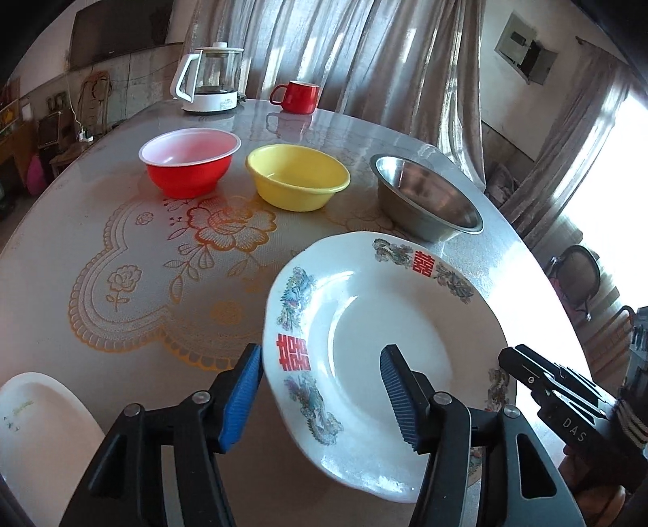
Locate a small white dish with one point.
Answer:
(36, 438)

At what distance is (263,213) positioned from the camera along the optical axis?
24.2 cm

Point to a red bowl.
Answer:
(188, 162)

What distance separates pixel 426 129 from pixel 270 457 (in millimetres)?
1855

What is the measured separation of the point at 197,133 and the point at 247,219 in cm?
14.5

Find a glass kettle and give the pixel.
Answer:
(208, 77)

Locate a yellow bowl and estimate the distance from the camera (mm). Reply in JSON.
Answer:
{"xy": [297, 176], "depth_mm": 290}

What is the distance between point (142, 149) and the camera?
0.598 feet

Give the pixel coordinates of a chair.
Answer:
[579,275]

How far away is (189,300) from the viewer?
16.2cm

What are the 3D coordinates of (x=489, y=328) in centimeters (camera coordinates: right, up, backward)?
(14.4, -3.9, -17.8)

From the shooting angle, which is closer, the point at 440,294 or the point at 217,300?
the point at 217,300

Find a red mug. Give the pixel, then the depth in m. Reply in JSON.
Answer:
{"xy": [297, 95], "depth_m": 0.485}

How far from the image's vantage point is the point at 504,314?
0.853 feet

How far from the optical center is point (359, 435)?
0.121 m

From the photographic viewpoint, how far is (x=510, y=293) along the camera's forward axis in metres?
0.296

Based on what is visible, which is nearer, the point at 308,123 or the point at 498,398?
the point at 498,398

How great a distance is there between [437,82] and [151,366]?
1916mm

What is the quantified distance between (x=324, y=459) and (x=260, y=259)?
0.159 metres

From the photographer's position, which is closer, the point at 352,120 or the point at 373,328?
the point at 373,328

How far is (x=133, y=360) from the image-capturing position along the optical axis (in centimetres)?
12.2

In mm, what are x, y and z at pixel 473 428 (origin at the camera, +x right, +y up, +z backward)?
(51, -48, -61)

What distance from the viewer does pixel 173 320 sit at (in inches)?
5.87
